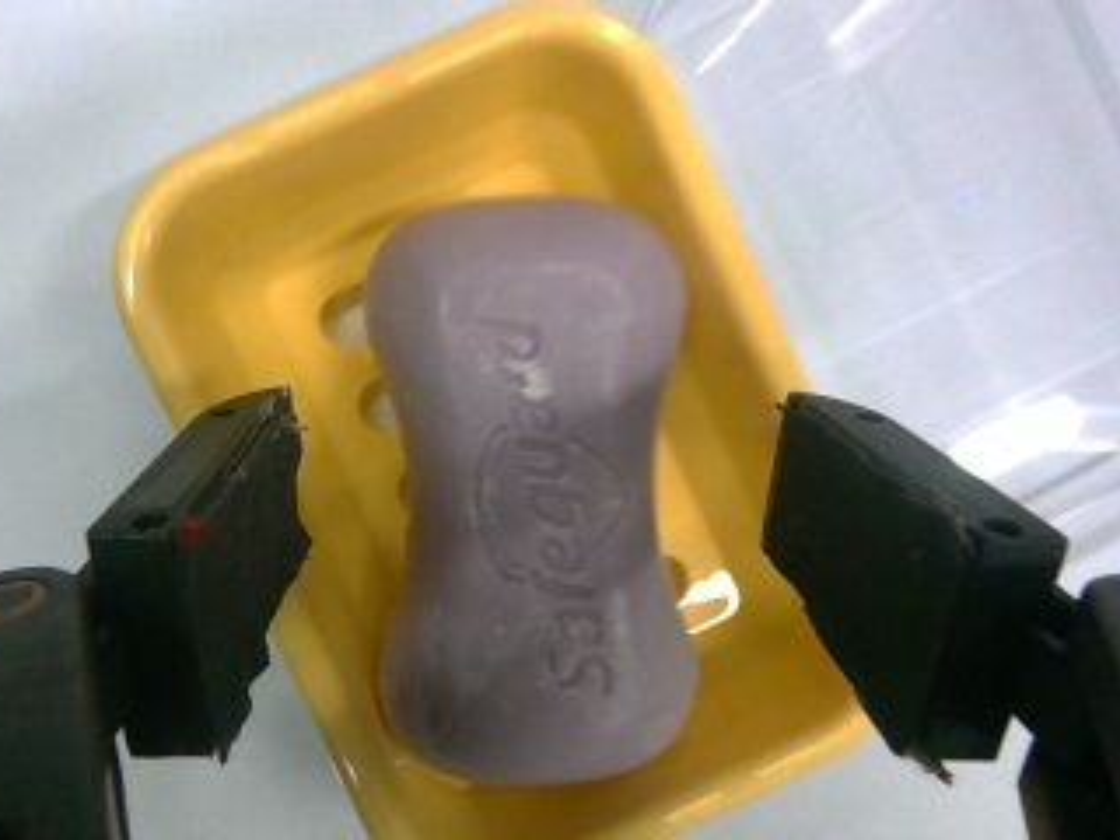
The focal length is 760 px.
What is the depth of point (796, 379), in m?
0.119
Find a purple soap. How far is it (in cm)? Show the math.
Location: (523, 288)
Endpoints: (521, 200), (538, 781)
Span in the image = sqrt((538 - 521)^2 + (781 - 200)^2) = 581 px
True span ≈ 8.2 cm
Depth = focal length * true span / span in the image = 760 * 8.2 / 581 = 10.7 cm
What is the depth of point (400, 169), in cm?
13.2
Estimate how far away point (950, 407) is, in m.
0.156
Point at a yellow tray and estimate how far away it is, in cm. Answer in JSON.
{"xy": [523, 110], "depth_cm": 13.1}
